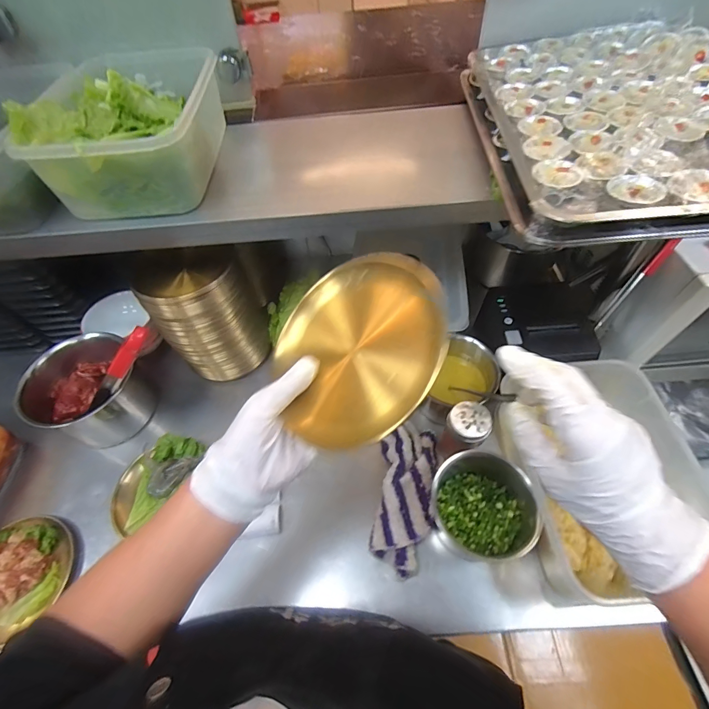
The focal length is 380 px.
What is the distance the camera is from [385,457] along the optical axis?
0.619m

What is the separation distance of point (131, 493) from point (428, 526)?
0.475m

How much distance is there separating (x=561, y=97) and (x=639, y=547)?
0.574 metres

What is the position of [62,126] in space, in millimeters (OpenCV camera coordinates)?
(-377, -295, 486)

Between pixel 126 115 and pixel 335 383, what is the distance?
52.0cm

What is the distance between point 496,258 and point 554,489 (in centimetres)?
63.4

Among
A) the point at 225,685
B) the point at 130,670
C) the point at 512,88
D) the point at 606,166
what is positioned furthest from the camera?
the point at 512,88

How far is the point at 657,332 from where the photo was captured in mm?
669

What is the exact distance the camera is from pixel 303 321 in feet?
1.173

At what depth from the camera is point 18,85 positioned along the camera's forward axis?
601 mm

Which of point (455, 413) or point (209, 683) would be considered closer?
point (209, 683)

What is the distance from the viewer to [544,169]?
1.435 ft

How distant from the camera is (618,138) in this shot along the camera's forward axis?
45.3cm

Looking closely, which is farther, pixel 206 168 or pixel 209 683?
pixel 206 168

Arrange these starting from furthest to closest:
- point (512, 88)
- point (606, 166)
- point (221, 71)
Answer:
point (221, 71) > point (512, 88) > point (606, 166)

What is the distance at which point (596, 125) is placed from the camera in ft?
1.586

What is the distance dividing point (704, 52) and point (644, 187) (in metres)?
0.348

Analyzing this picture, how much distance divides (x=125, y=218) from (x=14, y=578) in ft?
1.760

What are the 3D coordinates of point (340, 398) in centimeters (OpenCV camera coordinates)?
(-1.2, 3.7, 31.3)

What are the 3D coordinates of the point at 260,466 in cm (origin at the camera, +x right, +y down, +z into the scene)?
(-7.9, 9.4, 31.7)

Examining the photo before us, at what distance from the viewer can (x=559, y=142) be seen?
1.524 feet

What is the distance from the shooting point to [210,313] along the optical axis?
0.613 m

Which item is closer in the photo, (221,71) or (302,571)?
(302,571)
